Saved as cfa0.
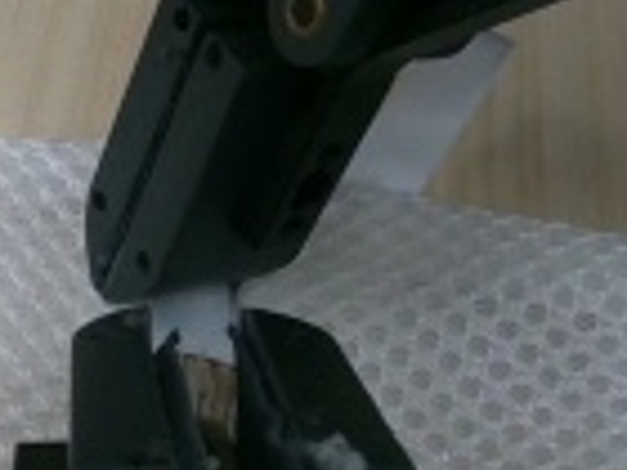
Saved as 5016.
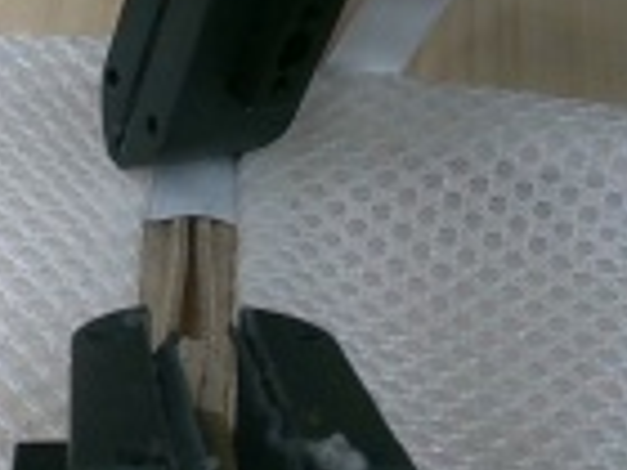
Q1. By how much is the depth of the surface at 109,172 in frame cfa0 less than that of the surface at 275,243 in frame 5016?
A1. 0.042 m

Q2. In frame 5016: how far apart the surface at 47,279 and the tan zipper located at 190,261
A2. About 0.020 m

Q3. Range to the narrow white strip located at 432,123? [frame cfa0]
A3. About 0.143 m

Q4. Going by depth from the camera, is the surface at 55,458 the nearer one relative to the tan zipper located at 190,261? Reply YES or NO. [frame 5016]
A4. YES

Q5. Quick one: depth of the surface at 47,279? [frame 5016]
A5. About 0.129 m

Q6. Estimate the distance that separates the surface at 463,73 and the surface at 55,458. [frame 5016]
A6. About 0.109 m

